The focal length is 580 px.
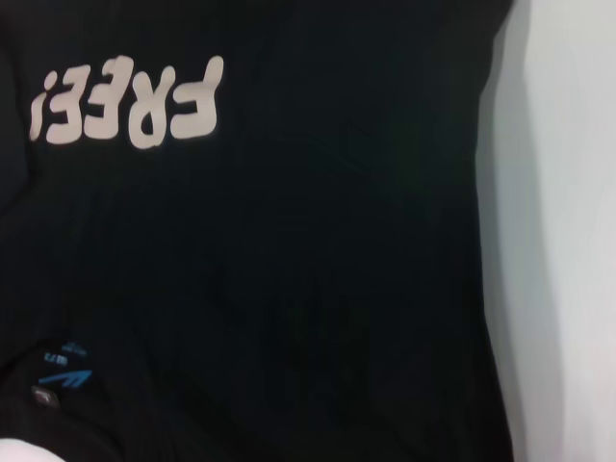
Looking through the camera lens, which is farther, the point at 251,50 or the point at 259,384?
the point at 251,50

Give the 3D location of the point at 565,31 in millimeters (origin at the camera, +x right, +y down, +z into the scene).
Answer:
(97, -77, 227)

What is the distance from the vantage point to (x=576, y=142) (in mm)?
216

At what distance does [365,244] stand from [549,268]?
7.4cm

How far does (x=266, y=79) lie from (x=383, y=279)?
0.412 feet

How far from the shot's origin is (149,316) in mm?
308

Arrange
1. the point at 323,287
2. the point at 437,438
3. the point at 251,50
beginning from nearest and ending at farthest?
the point at 437,438, the point at 323,287, the point at 251,50

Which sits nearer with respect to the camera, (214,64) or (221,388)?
(221,388)

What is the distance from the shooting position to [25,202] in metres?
0.388

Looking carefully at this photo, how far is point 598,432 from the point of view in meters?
0.194

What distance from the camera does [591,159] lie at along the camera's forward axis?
8.35 inches

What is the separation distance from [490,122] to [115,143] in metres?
0.223

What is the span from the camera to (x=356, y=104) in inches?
10.53

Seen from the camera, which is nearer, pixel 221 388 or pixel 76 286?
pixel 221 388

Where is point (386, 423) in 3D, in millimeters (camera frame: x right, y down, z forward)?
(28, 75, 229)

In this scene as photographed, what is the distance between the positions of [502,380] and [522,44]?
13.1 cm

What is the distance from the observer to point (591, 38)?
0.724 feet

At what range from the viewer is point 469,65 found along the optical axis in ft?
0.794

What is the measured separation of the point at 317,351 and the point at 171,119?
16.1cm

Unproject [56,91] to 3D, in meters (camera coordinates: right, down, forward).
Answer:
(-0.173, -0.095, 0.397)

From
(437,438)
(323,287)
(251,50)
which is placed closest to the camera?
(437,438)

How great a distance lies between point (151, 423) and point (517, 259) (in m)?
0.191

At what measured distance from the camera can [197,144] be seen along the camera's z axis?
12.43 inches
